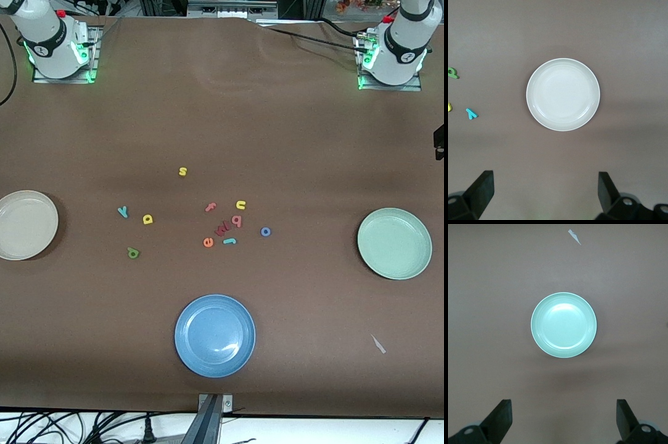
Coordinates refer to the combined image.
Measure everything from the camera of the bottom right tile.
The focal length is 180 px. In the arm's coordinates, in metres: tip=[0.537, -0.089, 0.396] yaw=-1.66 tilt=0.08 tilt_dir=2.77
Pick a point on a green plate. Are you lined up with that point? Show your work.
Green plate: at (563, 325)
Spot straight below the gripper: (575, 335)
Gap right in the image ≈ -0.036 m
Gap up in the image ≈ 0.030 m
Image right, in the arm's axes = (cos(yaw), sin(yaw)) = (cos(-1.66), sin(-1.66)) = (-0.089, -0.996)
Image up, in the arm's axes = (-sin(yaw), cos(yaw)) = (0.996, -0.089)
Move = gap right · image right + gap up · image up = -0.036 · (-0.089, -0.996) + 0.030 · (0.996, -0.089) = (0.033, 0.033) m
Target = tip + move = (0.537, -0.089) + (0.033, 0.033) = (0.570, -0.056) m
Distance to move = √(0.033² + 0.033²) = 0.047 m
Lined up (within 0.02 m)? 0.047 ≥ 0.02, so no
